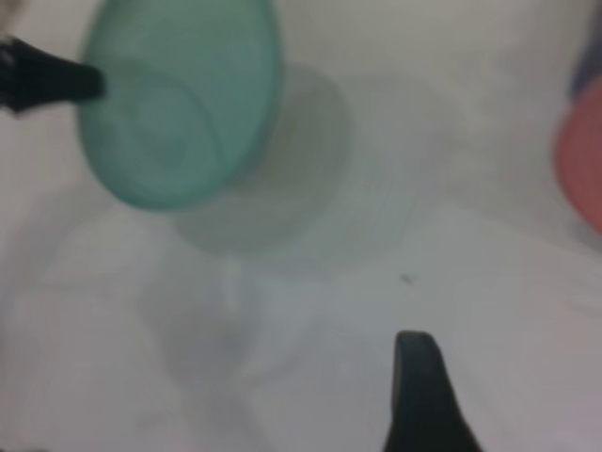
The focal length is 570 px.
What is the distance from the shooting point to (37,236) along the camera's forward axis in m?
0.61

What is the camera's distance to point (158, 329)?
1.611 feet

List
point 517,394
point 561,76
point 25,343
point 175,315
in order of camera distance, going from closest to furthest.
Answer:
1. point 517,394
2. point 561,76
3. point 175,315
4. point 25,343

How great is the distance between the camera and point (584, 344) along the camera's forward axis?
1.150 feet

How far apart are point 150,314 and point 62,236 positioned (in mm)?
158

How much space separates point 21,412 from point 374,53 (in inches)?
17.80

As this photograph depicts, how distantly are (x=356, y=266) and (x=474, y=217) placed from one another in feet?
0.30

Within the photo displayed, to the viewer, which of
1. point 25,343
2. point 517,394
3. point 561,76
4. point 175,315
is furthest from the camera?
point 25,343

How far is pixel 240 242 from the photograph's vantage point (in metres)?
0.49

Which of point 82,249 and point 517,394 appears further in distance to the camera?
point 82,249

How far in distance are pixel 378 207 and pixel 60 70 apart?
25.4 cm

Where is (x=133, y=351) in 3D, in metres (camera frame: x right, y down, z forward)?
(-0.139, 0.104, 0.492)

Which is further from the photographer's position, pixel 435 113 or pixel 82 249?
pixel 82 249

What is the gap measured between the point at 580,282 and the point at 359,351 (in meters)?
0.15

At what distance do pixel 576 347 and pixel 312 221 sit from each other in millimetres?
211

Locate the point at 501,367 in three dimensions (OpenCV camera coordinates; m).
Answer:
(0.130, 0.087, 0.365)

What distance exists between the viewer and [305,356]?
1.390 feet

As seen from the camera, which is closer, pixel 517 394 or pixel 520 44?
pixel 517 394

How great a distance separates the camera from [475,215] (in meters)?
0.41

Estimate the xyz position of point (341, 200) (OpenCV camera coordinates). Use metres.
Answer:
(0.037, -0.025, 0.466)

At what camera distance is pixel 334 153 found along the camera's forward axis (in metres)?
0.49

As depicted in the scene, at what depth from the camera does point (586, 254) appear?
1.220 ft

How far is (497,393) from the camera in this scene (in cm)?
35.9
